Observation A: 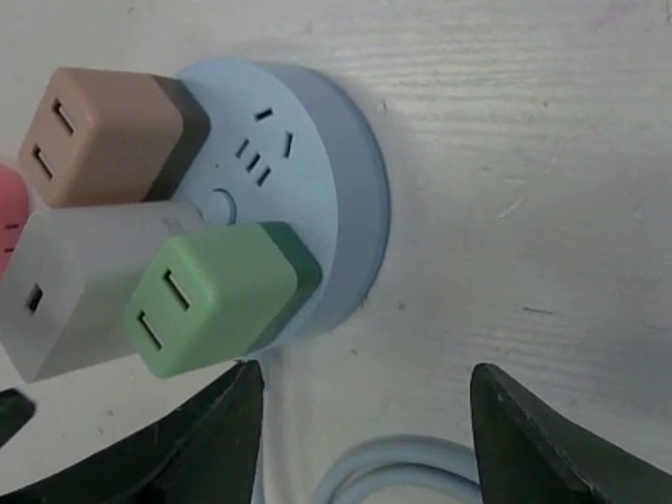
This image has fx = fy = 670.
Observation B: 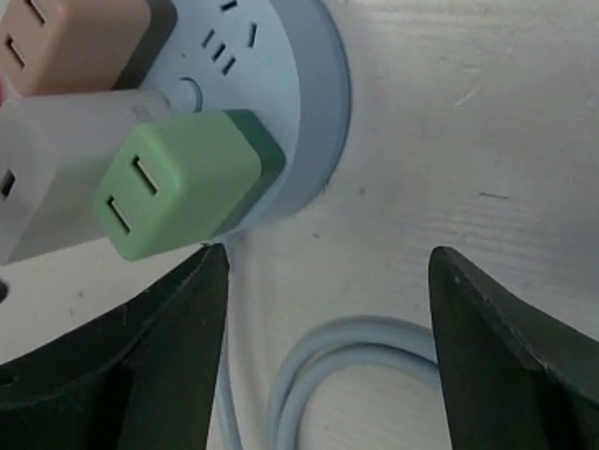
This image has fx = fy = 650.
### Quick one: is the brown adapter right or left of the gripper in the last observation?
left

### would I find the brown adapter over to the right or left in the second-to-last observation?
left

